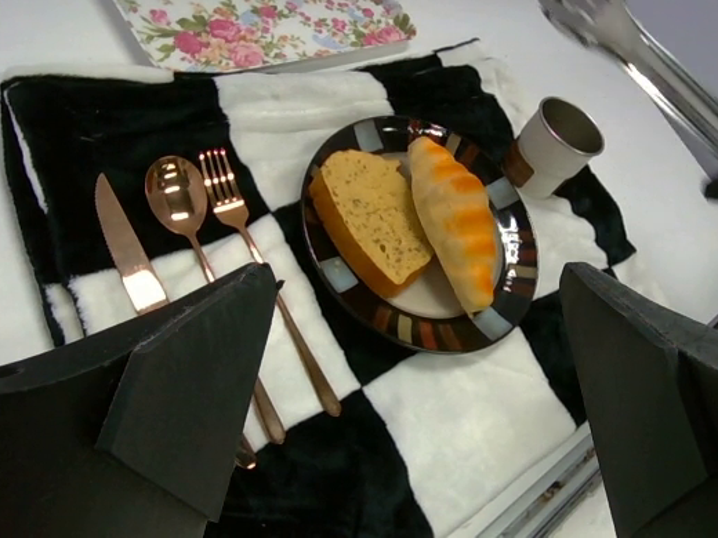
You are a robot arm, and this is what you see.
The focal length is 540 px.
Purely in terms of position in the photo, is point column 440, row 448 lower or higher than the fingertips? lower
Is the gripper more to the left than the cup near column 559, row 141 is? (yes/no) yes
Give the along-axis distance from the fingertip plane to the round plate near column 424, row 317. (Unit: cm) 12.3 centimeters
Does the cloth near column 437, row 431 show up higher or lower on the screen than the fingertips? lower
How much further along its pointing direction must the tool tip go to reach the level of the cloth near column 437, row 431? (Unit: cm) 4.2 centimeters
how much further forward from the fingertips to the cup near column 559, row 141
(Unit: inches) 11.4 inches
